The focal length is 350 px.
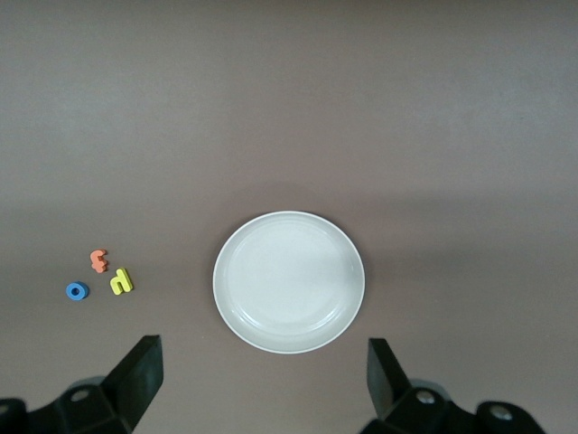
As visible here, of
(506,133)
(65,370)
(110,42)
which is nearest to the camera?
(110,42)

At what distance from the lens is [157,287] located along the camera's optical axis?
1.571 ft

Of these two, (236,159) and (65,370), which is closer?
(236,159)

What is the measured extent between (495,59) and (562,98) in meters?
0.101

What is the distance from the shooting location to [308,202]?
1.506 ft

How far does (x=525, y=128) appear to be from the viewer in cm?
44.5

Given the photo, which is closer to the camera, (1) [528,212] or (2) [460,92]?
(2) [460,92]

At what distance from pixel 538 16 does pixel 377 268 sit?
366 mm

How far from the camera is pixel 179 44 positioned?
417 mm

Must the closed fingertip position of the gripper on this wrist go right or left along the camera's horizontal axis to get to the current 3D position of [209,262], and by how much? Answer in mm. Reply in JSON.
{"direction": "left", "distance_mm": 100}

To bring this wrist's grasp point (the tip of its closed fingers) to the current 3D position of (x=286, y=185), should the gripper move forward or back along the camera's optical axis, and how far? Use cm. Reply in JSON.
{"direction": "forward", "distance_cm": 29.1}

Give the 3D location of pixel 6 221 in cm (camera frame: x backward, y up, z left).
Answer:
(-45.6, -0.5, 37.5)

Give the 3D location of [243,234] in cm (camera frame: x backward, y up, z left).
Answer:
(-45.2, -2.1, 6.2)

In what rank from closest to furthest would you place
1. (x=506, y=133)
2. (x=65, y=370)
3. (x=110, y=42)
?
(x=110, y=42), (x=506, y=133), (x=65, y=370)

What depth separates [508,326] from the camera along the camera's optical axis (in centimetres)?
49.8

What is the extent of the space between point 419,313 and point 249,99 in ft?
1.211

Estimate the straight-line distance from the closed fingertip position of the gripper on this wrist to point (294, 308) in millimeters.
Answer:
326

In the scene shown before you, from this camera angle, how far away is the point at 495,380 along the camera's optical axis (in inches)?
20.23

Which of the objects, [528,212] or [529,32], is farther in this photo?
[528,212]

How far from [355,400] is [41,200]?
51.9cm

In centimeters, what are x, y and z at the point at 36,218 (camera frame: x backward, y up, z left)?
(-45.6, 0.0, 33.6)

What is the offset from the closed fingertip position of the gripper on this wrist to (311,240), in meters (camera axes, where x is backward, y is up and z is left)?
(-0.300, 0.031, -0.037)

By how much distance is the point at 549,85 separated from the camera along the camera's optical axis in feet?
1.426

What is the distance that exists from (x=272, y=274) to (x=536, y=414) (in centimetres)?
45.8

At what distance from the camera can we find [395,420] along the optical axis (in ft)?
0.299

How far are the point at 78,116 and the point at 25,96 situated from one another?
6.5 centimetres

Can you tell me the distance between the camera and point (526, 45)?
0.425 m
